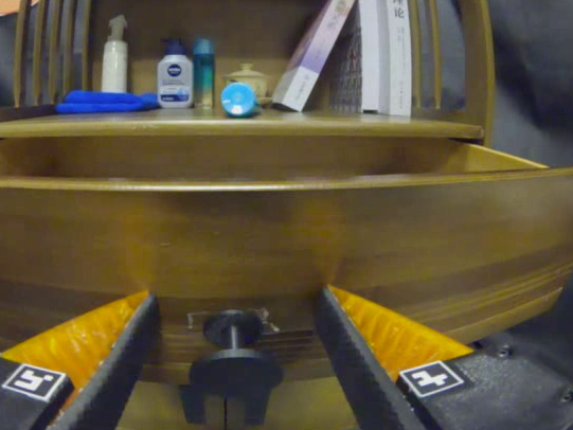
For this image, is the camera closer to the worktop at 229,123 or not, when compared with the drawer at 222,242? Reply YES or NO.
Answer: NO
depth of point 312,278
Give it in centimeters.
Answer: Its depth is about 15.4 cm.
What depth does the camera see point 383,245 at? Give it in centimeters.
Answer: About 15.4 cm from the camera.
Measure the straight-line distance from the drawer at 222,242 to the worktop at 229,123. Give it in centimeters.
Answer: Somewhere around 16.1 cm.
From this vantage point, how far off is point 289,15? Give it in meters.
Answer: Close to 0.523 m.
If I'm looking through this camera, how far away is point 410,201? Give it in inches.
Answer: Maybe 5.7 in.
